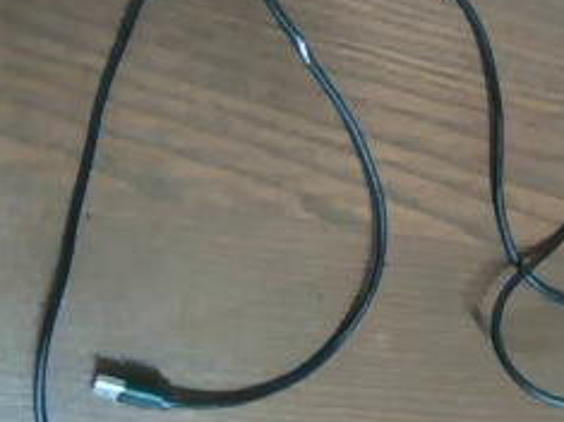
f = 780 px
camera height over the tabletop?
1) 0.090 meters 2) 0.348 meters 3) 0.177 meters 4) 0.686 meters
2

